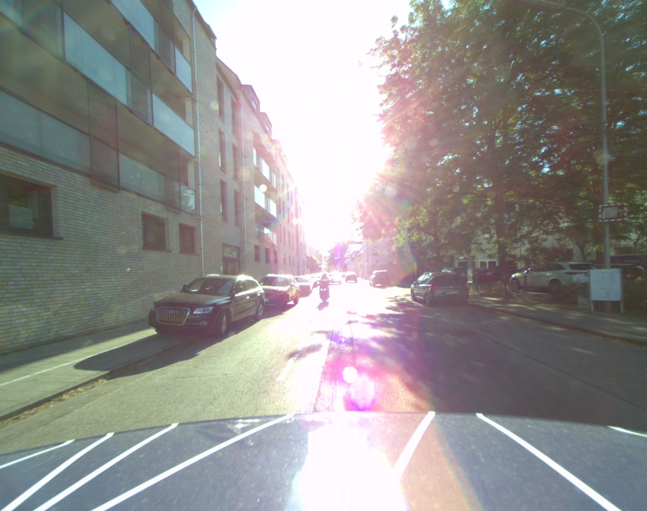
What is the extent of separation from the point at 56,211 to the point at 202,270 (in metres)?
6.25

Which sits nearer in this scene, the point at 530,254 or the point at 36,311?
the point at 36,311

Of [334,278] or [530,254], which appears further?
[334,278]

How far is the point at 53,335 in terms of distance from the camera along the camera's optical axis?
668 cm

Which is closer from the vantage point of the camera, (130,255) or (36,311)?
(36,311)

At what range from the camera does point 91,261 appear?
783cm

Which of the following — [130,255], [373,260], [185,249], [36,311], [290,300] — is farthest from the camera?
[373,260]

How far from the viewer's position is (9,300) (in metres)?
5.97

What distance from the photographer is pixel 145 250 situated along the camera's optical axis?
10.2 m

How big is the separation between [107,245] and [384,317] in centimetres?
871

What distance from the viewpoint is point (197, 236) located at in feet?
42.9

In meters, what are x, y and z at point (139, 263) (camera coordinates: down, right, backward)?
(0.31, -6.09, -9.52)

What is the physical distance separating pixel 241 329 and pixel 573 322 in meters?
9.49

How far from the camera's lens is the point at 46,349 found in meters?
6.51

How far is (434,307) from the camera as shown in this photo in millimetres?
11233

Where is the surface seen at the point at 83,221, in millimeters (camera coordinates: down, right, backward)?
(-870, -6291, -7714)

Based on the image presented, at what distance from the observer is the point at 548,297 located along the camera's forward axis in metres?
11.1

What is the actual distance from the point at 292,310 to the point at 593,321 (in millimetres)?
10956

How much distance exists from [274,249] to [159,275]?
612 inches

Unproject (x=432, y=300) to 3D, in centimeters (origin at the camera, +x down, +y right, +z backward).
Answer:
(192, 466, -1122)

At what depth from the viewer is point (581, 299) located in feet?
25.5

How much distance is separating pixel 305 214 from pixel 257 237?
30.2m

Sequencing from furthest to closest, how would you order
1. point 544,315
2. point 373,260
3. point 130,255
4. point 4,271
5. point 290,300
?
point 373,260 > point 290,300 > point 130,255 > point 544,315 > point 4,271
